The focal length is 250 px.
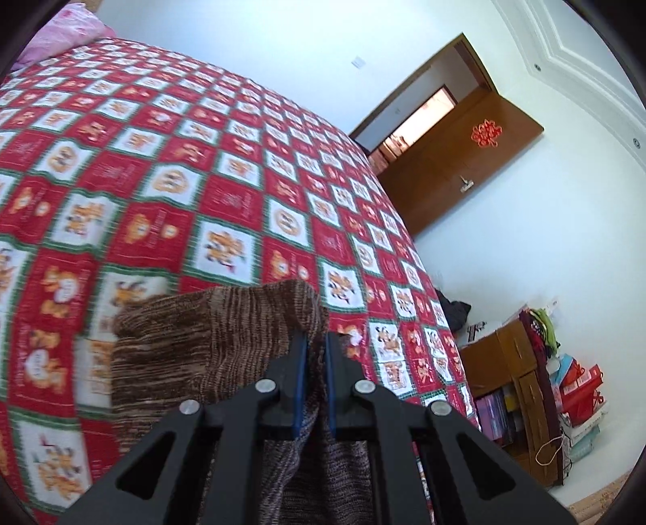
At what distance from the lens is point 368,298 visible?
434 mm

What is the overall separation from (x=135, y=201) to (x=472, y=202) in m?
2.441

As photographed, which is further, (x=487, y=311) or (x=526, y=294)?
(x=487, y=311)

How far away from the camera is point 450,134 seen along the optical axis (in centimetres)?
201.0

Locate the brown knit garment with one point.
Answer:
(210, 347)

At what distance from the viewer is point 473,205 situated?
1892 millimetres

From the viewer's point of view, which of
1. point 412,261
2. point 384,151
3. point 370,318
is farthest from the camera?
point 384,151

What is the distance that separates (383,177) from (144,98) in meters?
2.770

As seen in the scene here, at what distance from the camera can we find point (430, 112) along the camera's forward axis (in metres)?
3.181

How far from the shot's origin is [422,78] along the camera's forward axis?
2.742 m

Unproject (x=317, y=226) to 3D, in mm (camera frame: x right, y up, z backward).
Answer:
(4, 90, -448)

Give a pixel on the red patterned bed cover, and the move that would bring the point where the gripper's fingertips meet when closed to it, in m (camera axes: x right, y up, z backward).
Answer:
[161, 161], offset (-0.234, 0.208, -0.161)

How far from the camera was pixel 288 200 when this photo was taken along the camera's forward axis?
0.430 m

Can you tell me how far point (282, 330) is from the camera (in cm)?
13.8

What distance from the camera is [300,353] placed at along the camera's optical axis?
0.101m

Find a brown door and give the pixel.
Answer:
[464, 161]

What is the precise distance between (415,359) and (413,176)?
2468 mm

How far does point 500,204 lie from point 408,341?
2063mm

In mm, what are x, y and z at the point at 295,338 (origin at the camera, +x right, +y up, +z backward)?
(-10, -29, -112)

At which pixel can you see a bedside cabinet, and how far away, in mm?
[508, 363], 1015 mm

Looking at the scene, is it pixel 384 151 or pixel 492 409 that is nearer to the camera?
pixel 492 409
